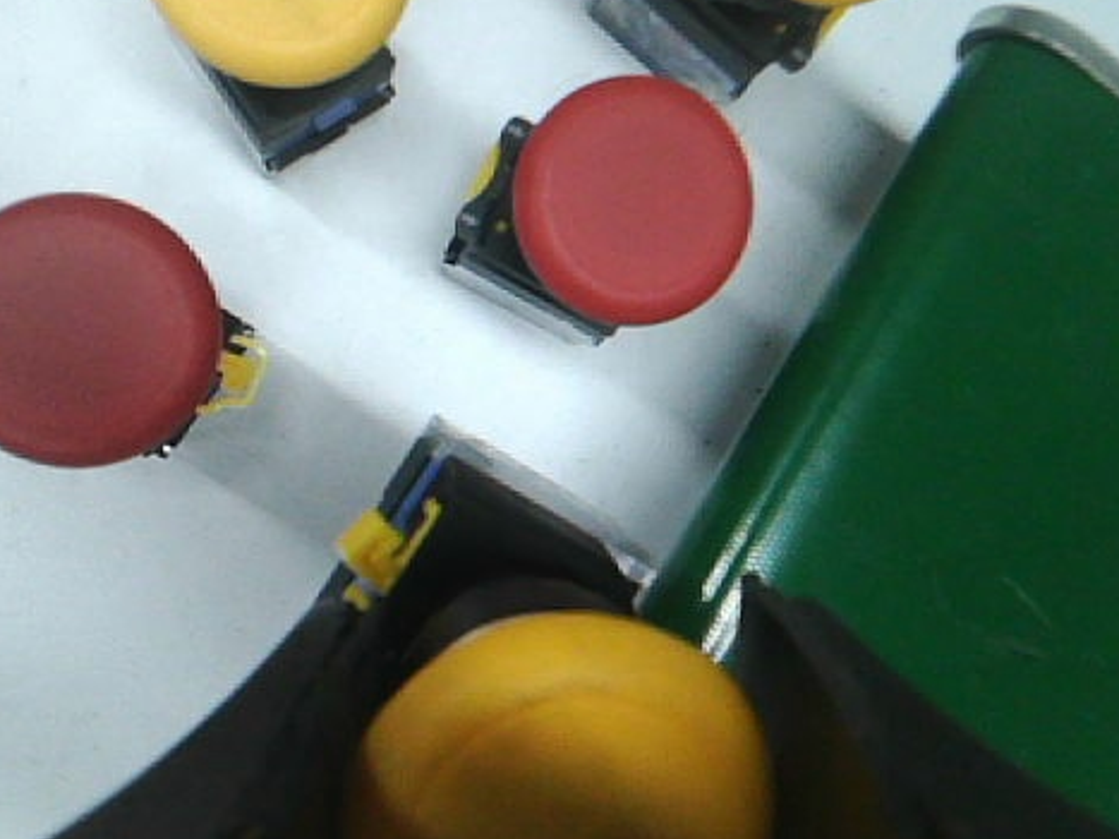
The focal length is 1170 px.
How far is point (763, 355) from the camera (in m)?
0.26
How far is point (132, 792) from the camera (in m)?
0.08
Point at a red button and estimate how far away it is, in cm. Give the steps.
Pixel: (77, 320)
Edge pixels: (75, 195), (75, 463)
Size in pixels = 463 - 195 = 268 px
Physical size ≈ 3.7 cm
Distance from the camera = focal length × physical size / size in pixels = 1170 × 3.7 / 268 = 16.2 cm
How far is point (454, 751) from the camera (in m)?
0.10
